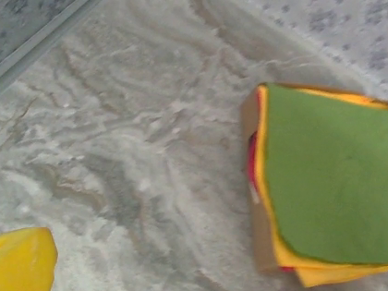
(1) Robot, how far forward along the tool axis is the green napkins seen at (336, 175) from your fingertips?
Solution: Approx. 27 centimetres.
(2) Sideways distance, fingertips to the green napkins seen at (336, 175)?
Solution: 12 centimetres right.
